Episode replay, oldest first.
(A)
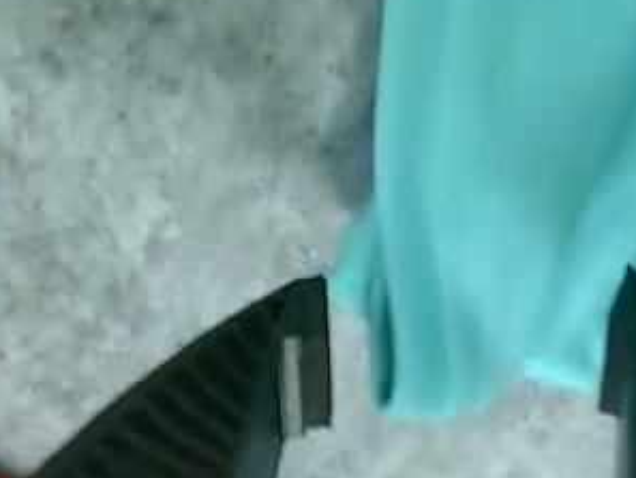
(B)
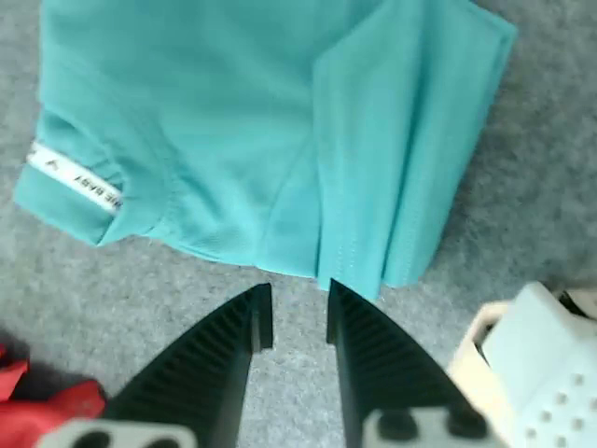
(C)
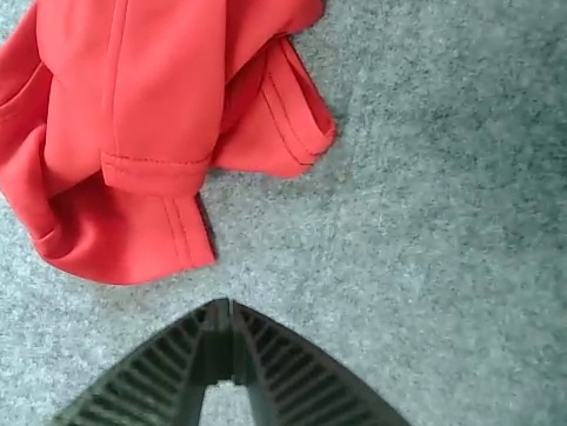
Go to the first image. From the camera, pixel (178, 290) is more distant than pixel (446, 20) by three centimetres.
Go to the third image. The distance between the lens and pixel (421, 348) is twenty-five centimetres.
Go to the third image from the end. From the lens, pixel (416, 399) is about fifteen centimetres away.
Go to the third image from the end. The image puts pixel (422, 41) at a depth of thirteen centimetres.
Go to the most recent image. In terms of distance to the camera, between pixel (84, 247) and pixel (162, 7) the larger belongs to pixel (84, 247).
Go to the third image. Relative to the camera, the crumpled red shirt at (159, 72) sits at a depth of twenty-one centimetres.
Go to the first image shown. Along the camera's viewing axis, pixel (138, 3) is fourteen centimetres out.
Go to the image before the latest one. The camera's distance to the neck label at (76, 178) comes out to eighteen centimetres.
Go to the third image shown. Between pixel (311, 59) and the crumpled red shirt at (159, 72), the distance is eight centimetres.
